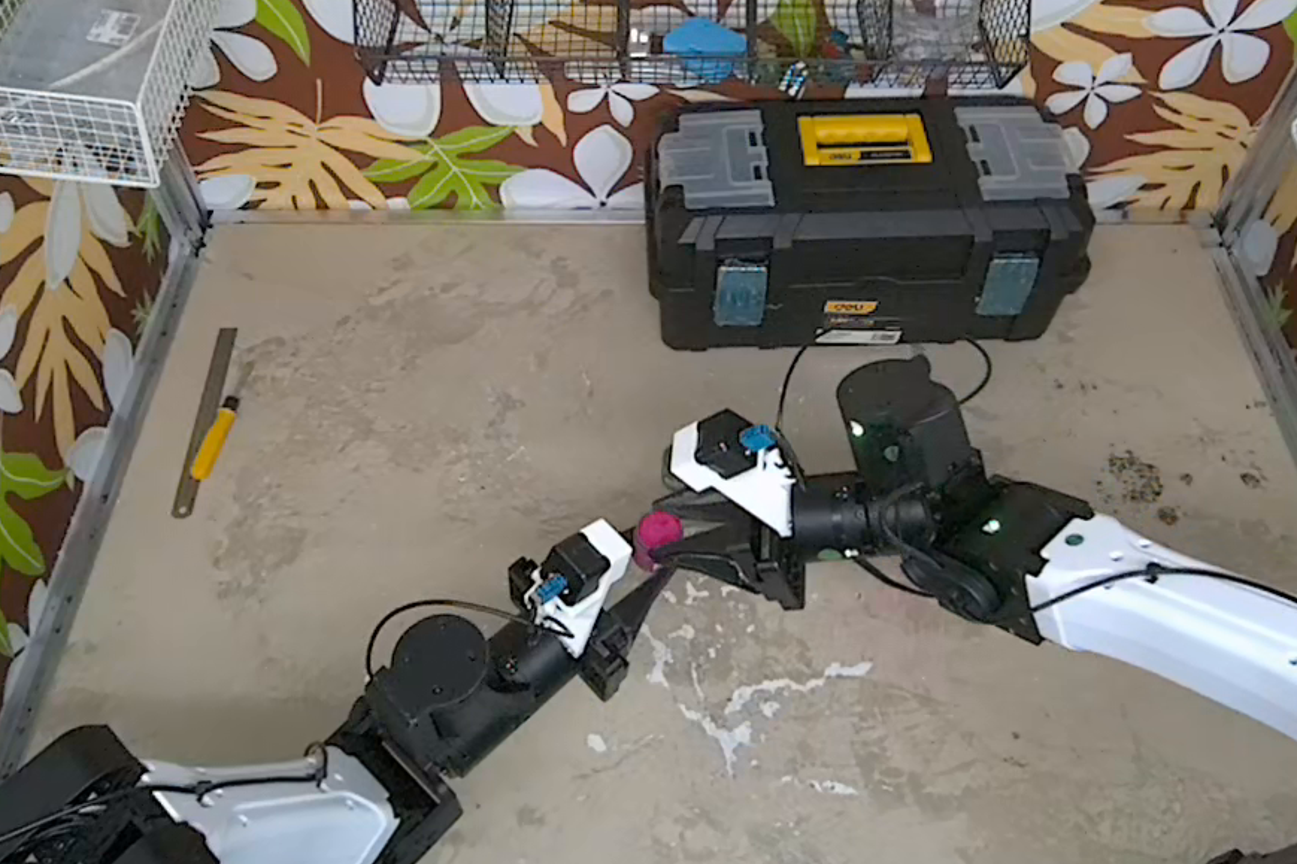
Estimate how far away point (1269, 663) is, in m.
0.49
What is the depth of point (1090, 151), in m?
1.21
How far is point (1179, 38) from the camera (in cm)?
108.9
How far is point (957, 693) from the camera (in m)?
0.90
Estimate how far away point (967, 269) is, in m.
1.01
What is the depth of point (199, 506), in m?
1.00
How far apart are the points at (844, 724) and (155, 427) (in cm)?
70.7
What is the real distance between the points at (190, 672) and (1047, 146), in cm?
90.9
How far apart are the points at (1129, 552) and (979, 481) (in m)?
0.10
